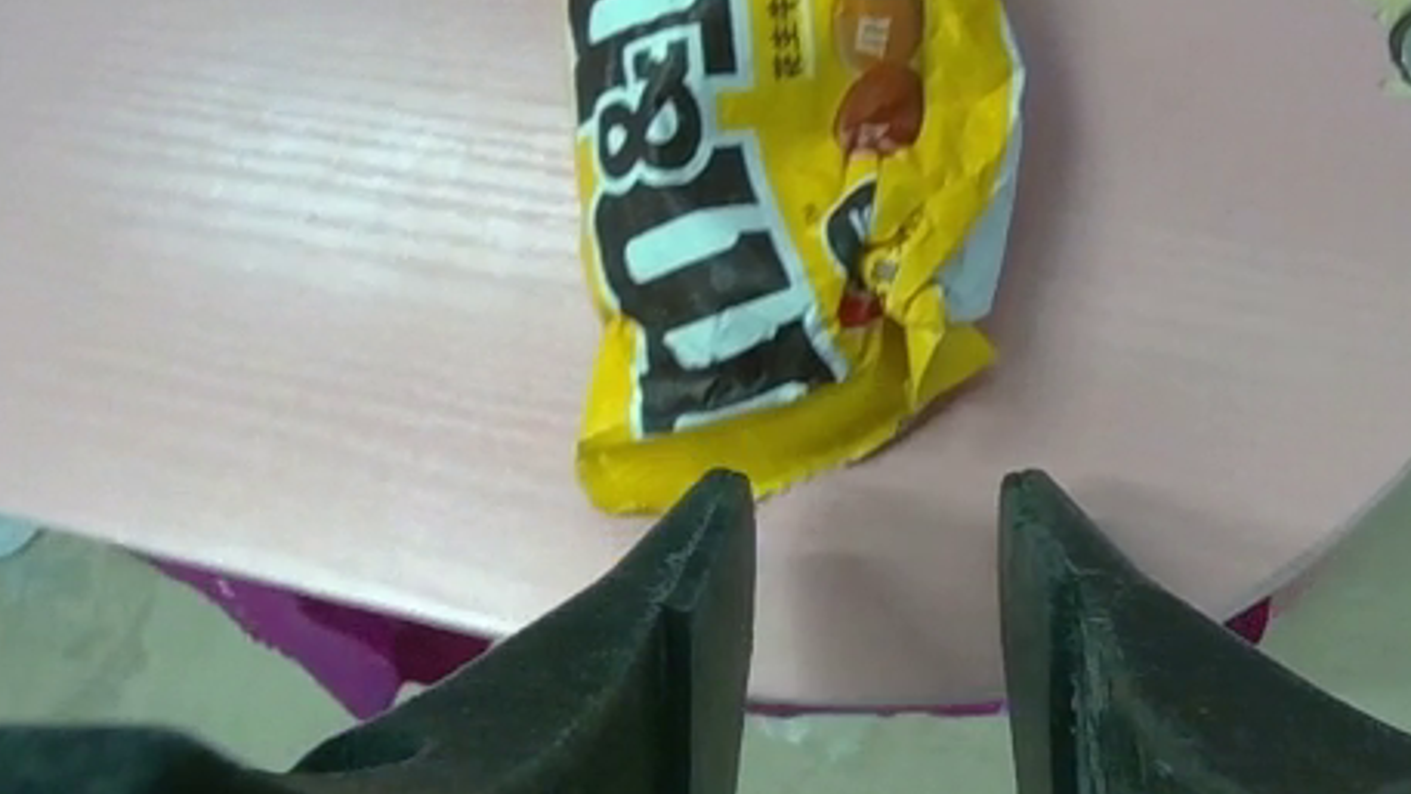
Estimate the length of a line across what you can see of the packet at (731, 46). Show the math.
True size ≈ 5.1 cm
Opposite edges: (571, 58), (1008, 27)
Size in the image = √((1008 - 571)² + (58 - 27)²) = 438 px
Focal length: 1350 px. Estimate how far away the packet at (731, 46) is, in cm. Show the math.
Distance from the camera = focal length × true size / size in the image = 1350 × 5.1 / 438 = 15.7 cm
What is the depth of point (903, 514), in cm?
15.9
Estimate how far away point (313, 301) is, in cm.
18.5
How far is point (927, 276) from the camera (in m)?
0.152
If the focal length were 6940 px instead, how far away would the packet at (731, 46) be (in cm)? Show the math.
Distance from the camera = focal length × true size / size in the image = 6940 × 5.1 / 438 = 80.8 cm
